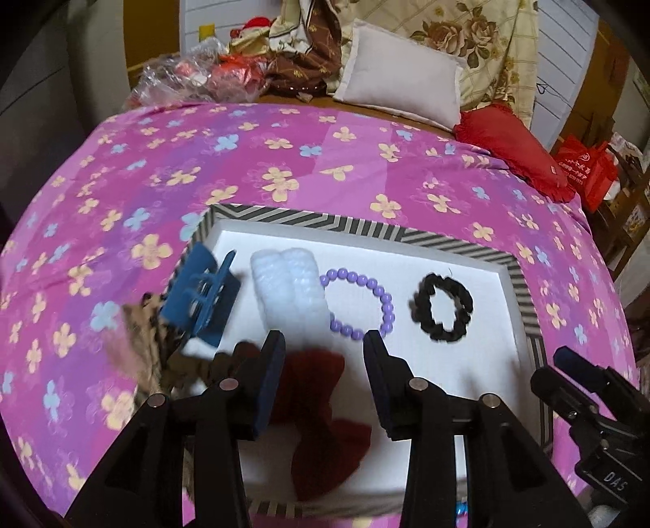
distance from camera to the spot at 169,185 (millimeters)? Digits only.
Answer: 277
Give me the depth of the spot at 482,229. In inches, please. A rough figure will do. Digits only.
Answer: 12
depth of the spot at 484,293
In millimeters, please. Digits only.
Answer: 234
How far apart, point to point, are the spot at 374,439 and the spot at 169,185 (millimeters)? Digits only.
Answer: 367
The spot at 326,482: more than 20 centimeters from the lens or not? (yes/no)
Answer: No
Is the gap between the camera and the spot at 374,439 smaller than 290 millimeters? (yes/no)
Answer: Yes
